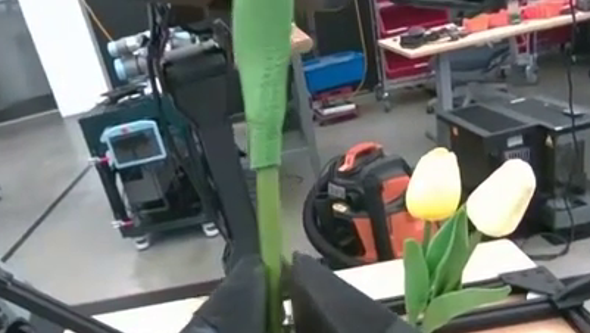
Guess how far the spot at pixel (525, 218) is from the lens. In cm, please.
223.1 centimetres

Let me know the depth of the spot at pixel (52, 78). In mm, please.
4561 millimetres

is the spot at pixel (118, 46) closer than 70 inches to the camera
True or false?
false

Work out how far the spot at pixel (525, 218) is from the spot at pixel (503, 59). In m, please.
2.066 metres

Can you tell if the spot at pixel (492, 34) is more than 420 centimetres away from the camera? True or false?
false

